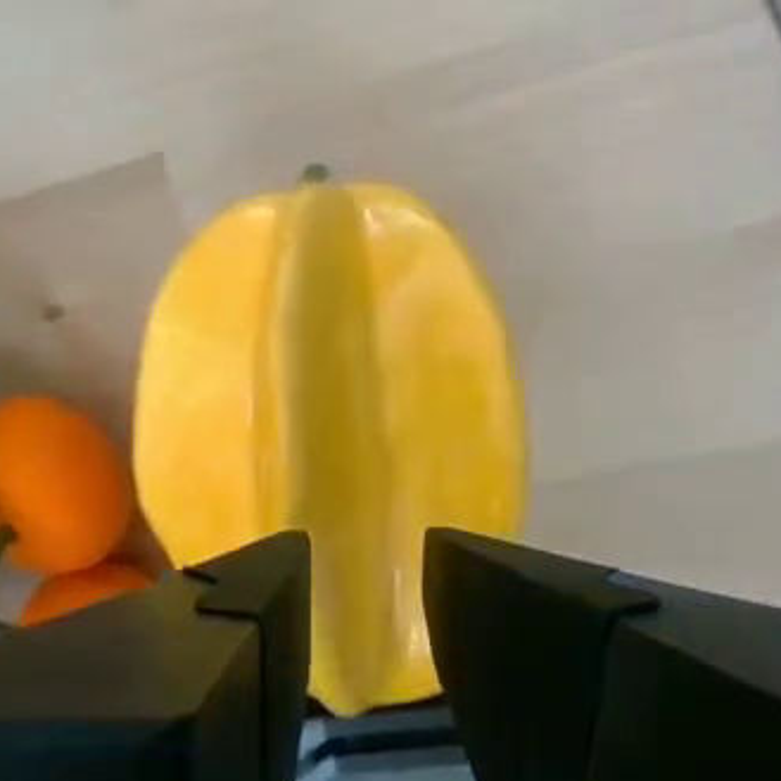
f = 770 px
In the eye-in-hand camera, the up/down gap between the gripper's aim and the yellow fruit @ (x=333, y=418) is 0.6 inches up.
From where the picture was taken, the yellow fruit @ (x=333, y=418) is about 4.8 inches away.
